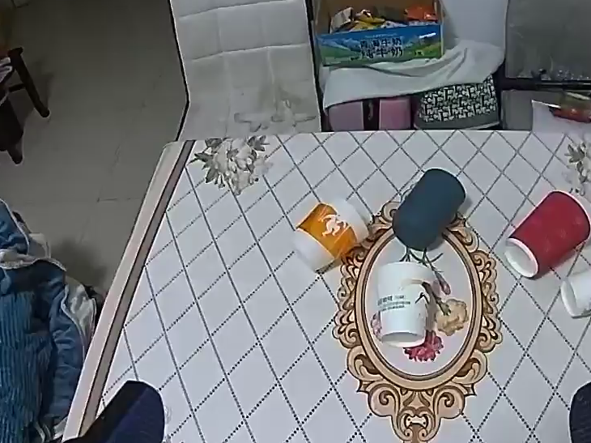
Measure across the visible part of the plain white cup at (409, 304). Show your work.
Actual size ≈ 6.5 cm
Edges: (376, 303), (430, 305)
Apparent size = √((430 - 376)² + (305 - 303)²) = 54 px
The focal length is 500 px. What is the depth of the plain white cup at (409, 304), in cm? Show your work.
Distance = focal length · actual size / apparent size = 500 · 6.5 / 54 = 60.2 cm
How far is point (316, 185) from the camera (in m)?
0.787
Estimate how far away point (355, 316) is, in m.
0.641
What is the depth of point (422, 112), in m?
1.371
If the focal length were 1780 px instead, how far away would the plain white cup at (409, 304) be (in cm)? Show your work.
Distance = focal length · actual size / apparent size = 1780 · 6.5 / 54 = 214.3 cm
